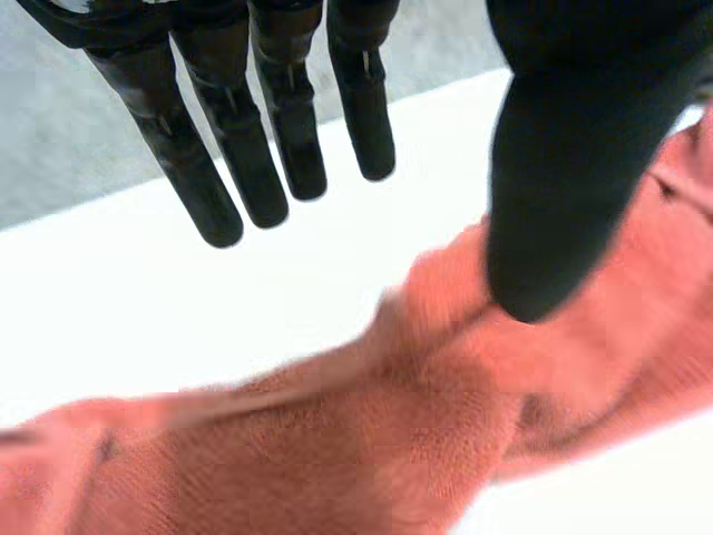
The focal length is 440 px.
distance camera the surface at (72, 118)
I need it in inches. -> 22.8
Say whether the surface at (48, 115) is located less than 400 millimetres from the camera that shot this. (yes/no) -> No
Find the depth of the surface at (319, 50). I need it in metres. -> 0.701
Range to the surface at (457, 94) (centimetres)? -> 78.1
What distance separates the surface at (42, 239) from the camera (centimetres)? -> 52.0
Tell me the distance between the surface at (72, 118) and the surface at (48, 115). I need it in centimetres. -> 2.7
